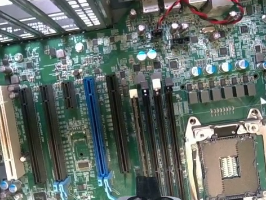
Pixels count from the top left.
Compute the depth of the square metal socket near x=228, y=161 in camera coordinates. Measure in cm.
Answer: Estimated at 20.5 centimeters.
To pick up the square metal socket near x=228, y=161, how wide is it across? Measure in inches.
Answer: The square metal socket near x=228, y=161: about 1.7 inches.
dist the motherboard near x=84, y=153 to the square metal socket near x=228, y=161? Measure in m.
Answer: Roughly 0.134 meters.
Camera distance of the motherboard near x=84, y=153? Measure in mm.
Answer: Approximately 212 millimeters.
